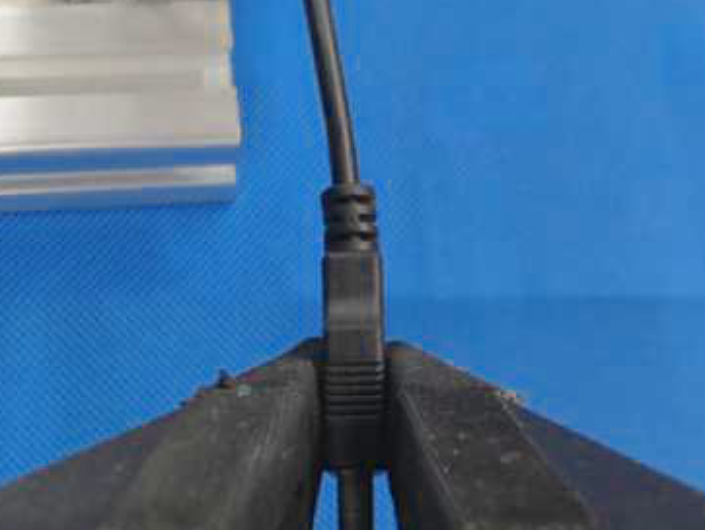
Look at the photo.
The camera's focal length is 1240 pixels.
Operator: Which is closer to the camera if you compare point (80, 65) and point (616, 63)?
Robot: Point (80, 65).
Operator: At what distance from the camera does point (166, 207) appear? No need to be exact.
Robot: 25 centimetres.
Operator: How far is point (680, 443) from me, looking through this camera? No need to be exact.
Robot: 25 centimetres.
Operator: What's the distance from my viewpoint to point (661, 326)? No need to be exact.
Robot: 26 centimetres.
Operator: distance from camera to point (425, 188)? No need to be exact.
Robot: 26 centimetres.
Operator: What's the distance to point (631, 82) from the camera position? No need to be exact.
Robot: 27 centimetres.
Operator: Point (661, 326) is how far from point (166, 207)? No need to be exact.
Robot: 10 centimetres.
